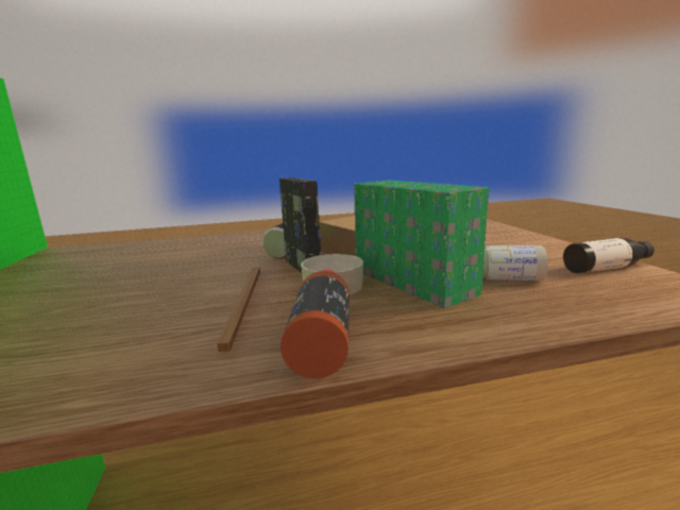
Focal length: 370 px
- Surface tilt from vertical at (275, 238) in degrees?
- 0°
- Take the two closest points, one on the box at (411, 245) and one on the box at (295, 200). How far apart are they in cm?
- 6.3 cm
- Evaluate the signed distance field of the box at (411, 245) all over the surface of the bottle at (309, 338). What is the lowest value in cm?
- 9.6 cm
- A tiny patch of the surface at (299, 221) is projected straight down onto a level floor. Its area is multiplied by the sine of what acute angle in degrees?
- 0°
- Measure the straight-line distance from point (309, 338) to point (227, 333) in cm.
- 13.5 cm
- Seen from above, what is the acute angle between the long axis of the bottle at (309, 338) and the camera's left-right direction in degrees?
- 88°
